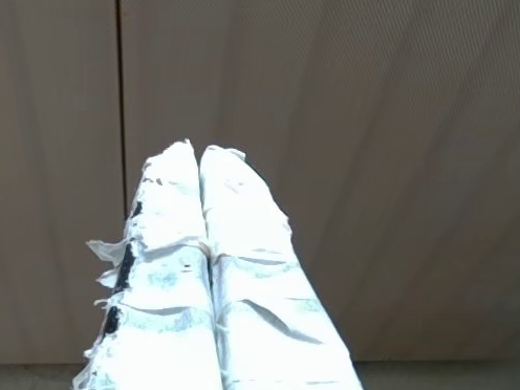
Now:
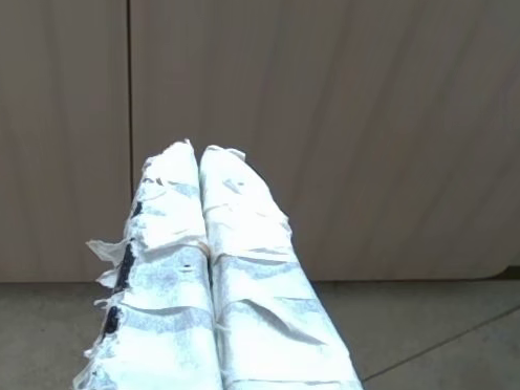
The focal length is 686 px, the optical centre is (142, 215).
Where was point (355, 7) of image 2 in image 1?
[384, 115]
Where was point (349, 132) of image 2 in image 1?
[371, 231]
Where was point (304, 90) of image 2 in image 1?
[322, 193]
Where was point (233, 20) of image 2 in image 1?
[243, 128]
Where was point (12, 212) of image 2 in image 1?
out of view
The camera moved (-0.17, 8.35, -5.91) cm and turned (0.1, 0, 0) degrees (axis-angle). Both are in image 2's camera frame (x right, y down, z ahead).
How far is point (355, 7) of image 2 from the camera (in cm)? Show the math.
In image 1: (384, 115)
Lens distortion: small
Corrected for the turn = (384, 115) rotated by (-0.1, 0, 0) degrees = (384, 116)
Shift in y = 116 − 7 = 109 px
Pixels from centre = 116 − 215 = -99 px
Depth = (focal length × move down − pixels from centre × move ahead) / shift = (686 × 8.35 − (-99) × (-5.91)) / 109 = (5728.1 − 585.09) / 109 = 5143.01 / 109 = 47.2 cm
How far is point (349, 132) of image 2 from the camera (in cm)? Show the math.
In image 1: (371, 231)
Lens distortion: small
Corrected for the turn = (371, 231) rotated by (-0.1, 0, 0) degrees = (371, 232)
Shift in y = 232 − 132 = 100 px
Pixels from centre = 232 − 215 = 17 px
Depth = (focal length × move down − pixels from centre × move ahead) / shift = (686 × 8.35 − 17 × (-5.91)) / 100 = (5728.1 − (-100.47)) / 100 = 5828.57 / 100 = 58.3 cm
